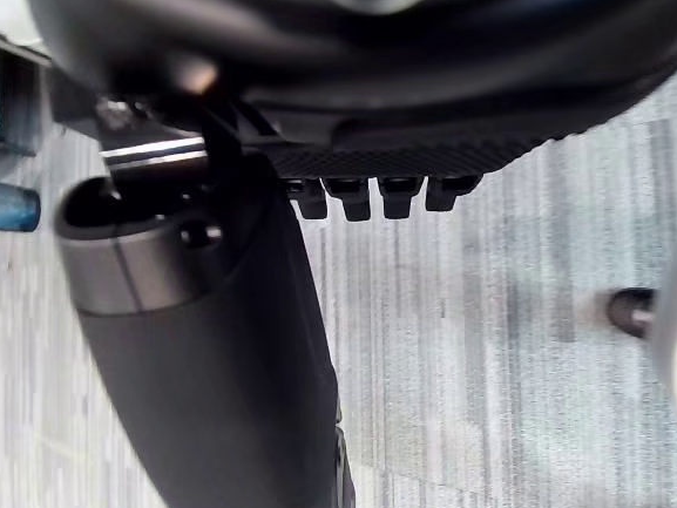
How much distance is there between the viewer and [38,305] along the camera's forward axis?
4.712ft

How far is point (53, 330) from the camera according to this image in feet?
4.427

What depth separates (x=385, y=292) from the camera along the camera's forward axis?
0.653m

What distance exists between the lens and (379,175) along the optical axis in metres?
0.078

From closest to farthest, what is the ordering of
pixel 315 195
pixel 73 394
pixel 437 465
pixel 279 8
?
pixel 279 8
pixel 315 195
pixel 437 465
pixel 73 394

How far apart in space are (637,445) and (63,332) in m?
1.633

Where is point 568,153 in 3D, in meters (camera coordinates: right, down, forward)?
(0.343, -0.150, 0.511)

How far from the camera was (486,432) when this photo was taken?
0.545 metres

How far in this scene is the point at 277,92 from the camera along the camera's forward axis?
0.053 metres

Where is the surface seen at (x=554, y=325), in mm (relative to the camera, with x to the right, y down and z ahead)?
(323, 107, 504)

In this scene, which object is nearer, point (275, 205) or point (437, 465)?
point (275, 205)

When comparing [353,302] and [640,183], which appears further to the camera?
[353,302]

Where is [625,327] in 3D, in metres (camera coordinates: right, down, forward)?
(0.391, 0.101, 0.453)

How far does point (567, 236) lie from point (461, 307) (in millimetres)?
190

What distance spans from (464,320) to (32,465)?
1.762 m

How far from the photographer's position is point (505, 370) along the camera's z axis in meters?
0.536

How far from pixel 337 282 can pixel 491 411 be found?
35.7 cm

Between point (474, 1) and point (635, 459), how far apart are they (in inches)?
25.55

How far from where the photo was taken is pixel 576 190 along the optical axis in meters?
0.501

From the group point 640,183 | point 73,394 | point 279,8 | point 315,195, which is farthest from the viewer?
point 73,394

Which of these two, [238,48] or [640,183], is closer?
[238,48]

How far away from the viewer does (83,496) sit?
1.160 meters

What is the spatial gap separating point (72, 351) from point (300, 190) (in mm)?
1517
